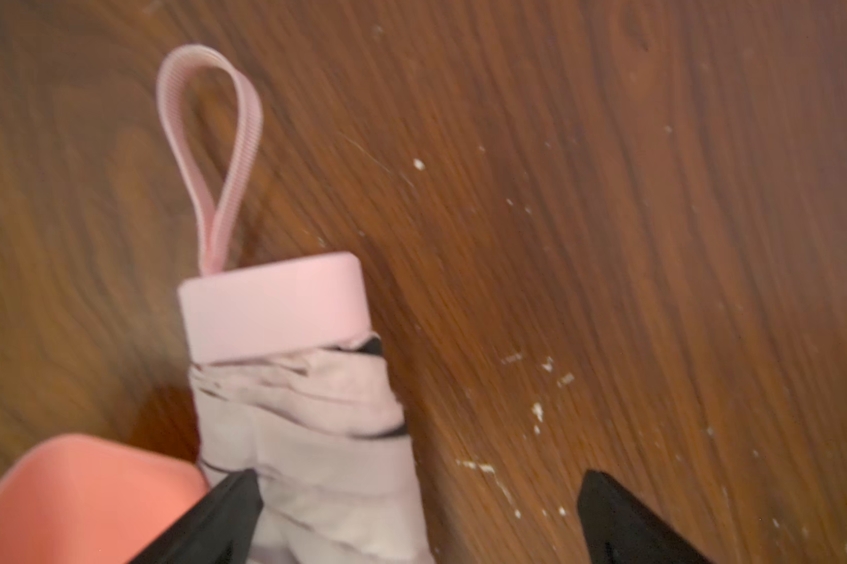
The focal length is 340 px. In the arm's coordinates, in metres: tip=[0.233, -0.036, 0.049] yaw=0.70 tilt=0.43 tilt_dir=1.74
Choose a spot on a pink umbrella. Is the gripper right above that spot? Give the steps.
Pink umbrella: at (303, 429)
Spot straight below the gripper: (411, 476)
Gap right in the picture ≈ -0.027 m
Gap up in the picture ≈ 0.019 m
Picture right, in the arm's axes = (cos(yaw), sin(yaw)) = (cos(0.70), sin(0.70)) = (0.765, 0.644)
Picture up, in the arm's axes = (-sin(yaw), cos(yaw)) = (-0.644, 0.765)
Move = gap right × picture right + gap up × picture up = -0.027 × (0.765, 0.644) + 0.019 × (-0.644, 0.765) = (-0.033, -0.003) m
New position = tip + move = (0.233, -0.036) + (-0.033, -0.003) = (0.200, -0.039) m
Length of the move = √((-0.033)² + (-0.003)²) = 0.033 m
Lined up (within 0.02 m)? 0.033 ≥ 0.02, so no
